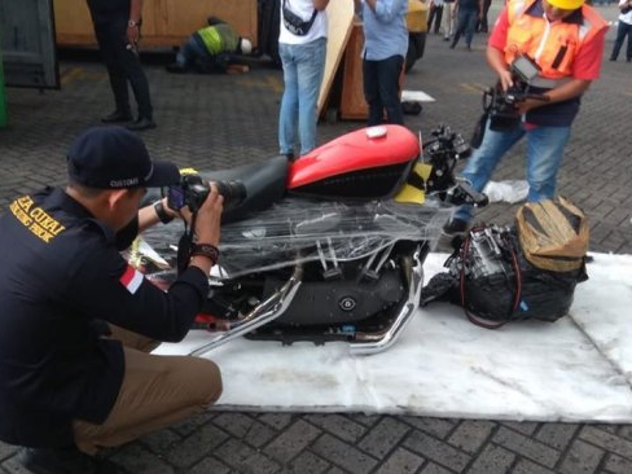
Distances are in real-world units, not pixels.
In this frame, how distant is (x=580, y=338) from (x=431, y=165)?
125 cm

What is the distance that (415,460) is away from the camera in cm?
258

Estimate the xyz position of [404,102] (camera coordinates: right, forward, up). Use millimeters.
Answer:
(1135, 8447, 1717)

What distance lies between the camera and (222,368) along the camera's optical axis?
9.88 feet

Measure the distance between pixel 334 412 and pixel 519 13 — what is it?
254cm

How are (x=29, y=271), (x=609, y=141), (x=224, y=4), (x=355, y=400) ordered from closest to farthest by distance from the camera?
(x=29, y=271) < (x=355, y=400) < (x=609, y=141) < (x=224, y=4)

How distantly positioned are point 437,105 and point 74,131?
4.82 m

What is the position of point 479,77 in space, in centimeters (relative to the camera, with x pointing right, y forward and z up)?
(289, 1168, 283)

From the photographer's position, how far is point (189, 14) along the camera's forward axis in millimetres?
10569

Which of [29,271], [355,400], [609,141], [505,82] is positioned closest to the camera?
[29,271]

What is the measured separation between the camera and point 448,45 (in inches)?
622

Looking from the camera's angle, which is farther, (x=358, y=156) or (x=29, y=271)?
(x=358, y=156)

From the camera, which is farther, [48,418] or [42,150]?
[42,150]

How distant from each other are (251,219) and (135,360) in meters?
0.85

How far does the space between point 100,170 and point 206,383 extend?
908 mm

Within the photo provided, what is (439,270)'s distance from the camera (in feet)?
13.4

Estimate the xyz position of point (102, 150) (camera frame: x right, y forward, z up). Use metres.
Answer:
(-0.63, 1.92, 0.25)

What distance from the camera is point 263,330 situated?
10.5 feet

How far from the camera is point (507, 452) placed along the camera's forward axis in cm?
266

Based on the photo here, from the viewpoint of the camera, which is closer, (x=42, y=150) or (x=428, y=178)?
(x=428, y=178)

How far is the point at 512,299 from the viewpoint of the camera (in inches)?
131

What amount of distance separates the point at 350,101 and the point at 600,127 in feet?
10.7

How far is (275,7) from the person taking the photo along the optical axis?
1082 centimetres
